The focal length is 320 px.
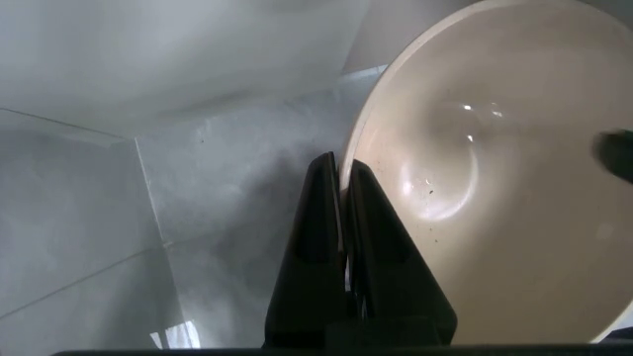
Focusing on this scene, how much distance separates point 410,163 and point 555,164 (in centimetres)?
6.9

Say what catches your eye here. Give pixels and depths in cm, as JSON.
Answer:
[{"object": "bowl", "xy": [486, 178], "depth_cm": 17.0}]

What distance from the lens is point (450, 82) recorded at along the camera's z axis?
0.146m

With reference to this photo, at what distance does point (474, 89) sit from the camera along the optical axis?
5.90 inches

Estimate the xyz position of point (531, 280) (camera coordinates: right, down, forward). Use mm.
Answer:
(105, 48, 154)

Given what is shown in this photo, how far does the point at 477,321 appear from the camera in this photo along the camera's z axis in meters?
0.148

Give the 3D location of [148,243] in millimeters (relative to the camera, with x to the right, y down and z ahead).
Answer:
(-325, 123, 623)

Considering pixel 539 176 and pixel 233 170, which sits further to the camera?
pixel 233 170

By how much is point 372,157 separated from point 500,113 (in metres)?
0.070

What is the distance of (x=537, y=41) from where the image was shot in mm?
124

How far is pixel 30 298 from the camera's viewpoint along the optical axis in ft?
1.122

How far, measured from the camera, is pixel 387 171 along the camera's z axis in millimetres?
159

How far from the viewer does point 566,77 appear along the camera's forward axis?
133mm

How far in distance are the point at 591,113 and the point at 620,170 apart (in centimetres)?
2.8

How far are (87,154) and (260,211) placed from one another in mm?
326

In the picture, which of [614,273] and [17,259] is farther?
[17,259]

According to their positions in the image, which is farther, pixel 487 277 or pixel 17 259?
pixel 17 259

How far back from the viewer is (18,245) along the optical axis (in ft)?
1.120
